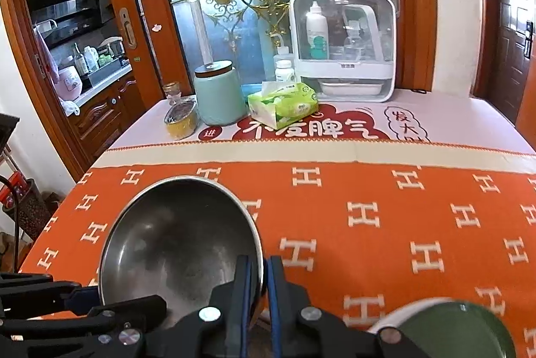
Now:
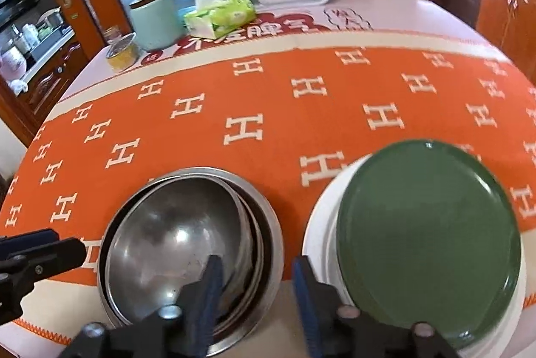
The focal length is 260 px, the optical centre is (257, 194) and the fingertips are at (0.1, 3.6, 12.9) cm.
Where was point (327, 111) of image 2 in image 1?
[377, 247]
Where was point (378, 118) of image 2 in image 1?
[422, 260]
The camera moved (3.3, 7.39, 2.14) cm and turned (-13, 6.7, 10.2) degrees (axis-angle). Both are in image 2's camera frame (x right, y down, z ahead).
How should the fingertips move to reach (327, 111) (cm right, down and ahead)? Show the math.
In image 1: (377, 247)
Lens distortion: too large to triangulate
Estimated depth ≈ 30.1 cm
Right of the camera ≈ 8.6 cm
Down from the camera ≈ -10.2 cm
Offset = (right, down, depth) − fingertips = (8.6, -10.2, 30.1) − (0.1, 3.6, 12.9) = (8.5, -13.8, 17.2) cm
Between the fingers? no
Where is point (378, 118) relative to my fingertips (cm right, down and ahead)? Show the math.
In image 1: (422, 260)
Lens distortion: too large to triangulate
Estimated depth ≈ 28.2 cm
Right of the camera ≈ 14.6 cm
Down from the camera ≈ -9.2 cm
Offset = (right, down, depth) − fingertips = (14.6, -9.2, 28.2) − (0.1, 3.6, 12.9) = (14.5, -12.8, 15.3) cm
Between the fingers? no
